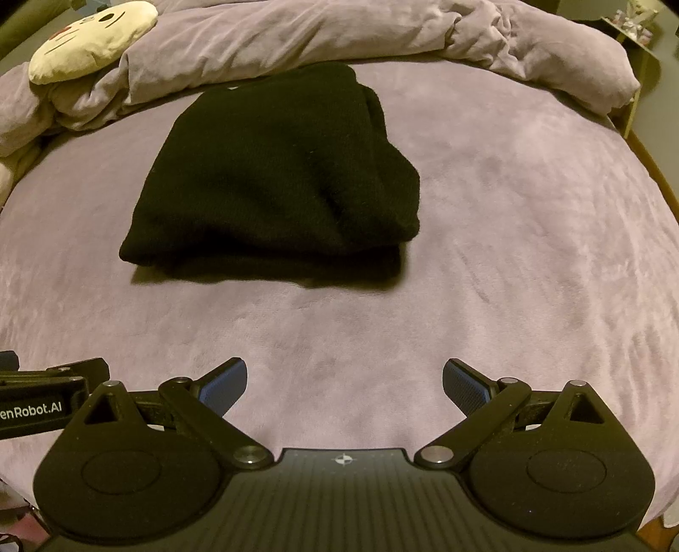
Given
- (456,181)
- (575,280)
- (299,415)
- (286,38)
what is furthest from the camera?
(286,38)

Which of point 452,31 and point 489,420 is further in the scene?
point 452,31

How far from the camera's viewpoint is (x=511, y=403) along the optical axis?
0.240ft

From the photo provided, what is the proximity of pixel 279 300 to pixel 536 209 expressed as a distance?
31.2 cm

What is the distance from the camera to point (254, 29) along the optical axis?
410mm

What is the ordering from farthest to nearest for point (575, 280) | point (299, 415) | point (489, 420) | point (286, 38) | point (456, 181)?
1. point (286, 38)
2. point (456, 181)
3. point (575, 280)
4. point (299, 415)
5. point (489, 420)

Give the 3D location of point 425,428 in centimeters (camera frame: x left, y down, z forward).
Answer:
(-6.7, 11.8, 23.6)

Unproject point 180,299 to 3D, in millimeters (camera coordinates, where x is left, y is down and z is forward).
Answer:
(162, 15, 283)

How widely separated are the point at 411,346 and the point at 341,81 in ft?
1.002

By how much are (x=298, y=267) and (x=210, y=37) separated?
19.34 inches

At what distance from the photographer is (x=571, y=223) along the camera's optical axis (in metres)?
0.312

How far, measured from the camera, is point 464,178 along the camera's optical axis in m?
0.346

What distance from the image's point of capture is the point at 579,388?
7.1 cm

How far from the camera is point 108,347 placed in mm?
256

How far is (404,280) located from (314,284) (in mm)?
84

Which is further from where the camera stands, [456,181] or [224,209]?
[456,181]

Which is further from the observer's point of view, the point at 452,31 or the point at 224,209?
the point at 452,31

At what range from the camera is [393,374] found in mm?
257

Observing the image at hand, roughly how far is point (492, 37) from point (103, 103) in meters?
0.783

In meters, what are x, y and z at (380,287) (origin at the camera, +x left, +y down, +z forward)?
(-0.033, 0.003, 0.291)

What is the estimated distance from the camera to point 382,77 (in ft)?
1.494

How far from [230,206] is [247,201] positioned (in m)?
0.016

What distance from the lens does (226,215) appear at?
0.872 ft
